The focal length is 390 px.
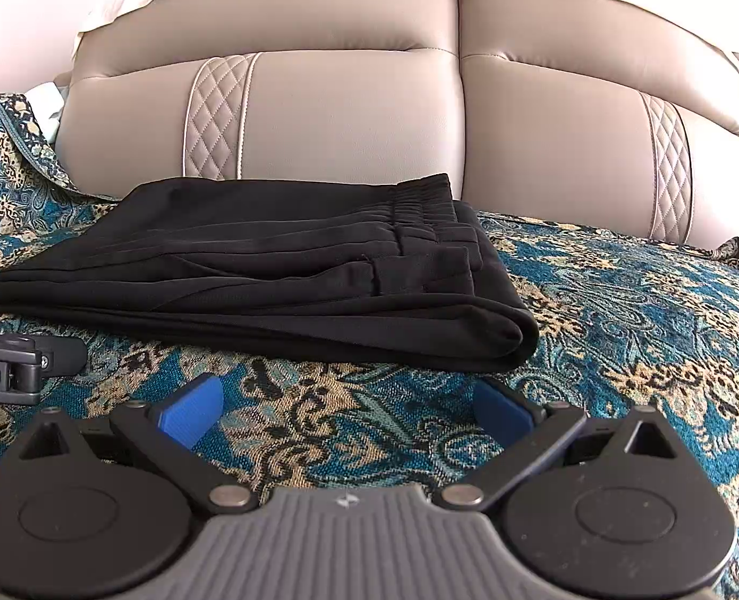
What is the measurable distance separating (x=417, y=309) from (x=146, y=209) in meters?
0.284

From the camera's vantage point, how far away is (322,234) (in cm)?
20.9

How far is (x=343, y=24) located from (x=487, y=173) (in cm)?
29.8

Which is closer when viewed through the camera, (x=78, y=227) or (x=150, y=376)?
(x=150, y=376)

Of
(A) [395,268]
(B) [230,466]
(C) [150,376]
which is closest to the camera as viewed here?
(B) [230,466]

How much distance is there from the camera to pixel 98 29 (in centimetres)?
46.3

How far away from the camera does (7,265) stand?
0.253 m

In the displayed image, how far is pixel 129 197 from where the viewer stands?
1.076 ft

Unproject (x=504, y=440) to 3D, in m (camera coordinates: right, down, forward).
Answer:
(0.040, 0.041, 0.108)

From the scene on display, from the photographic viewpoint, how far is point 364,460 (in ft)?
0.431

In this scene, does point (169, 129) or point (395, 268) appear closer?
point (395, 268)

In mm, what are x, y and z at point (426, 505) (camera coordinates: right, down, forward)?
(9, 32, 57)

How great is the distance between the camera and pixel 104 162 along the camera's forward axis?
19.04 inches

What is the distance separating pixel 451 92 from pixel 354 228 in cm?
38.3

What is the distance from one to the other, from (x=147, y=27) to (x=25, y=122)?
0.257 metres

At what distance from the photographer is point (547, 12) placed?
45.2 centimetres

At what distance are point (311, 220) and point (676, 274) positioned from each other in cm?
33.7

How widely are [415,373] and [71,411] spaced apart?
149mm

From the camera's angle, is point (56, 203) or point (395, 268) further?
point (56, 203)

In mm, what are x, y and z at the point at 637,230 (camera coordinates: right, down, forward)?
(391, -96, 478)

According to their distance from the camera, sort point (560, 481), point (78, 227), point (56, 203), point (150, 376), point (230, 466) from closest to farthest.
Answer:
point (560, 481), point (230, 466), point (150, 376), point (78, 227), point (56, 203)

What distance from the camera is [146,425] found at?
0.074 m

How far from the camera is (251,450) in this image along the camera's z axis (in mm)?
130
